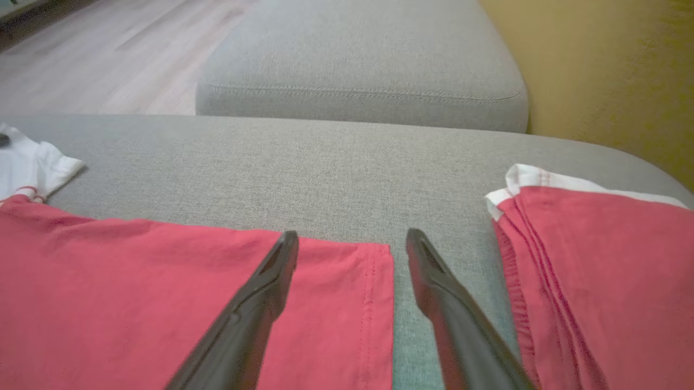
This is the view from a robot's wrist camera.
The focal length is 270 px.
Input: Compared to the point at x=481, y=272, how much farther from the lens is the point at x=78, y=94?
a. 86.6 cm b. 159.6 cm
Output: a. 86.6 cm
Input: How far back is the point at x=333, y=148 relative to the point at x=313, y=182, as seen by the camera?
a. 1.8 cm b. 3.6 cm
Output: b. 3.6 cm
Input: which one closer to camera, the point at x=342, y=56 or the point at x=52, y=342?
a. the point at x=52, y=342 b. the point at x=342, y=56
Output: a. the point at x=52, y=342
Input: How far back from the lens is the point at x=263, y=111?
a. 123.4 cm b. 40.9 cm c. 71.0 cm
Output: b. 40.9 cm
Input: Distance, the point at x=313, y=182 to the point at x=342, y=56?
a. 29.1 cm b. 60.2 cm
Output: a. 29.1 cm
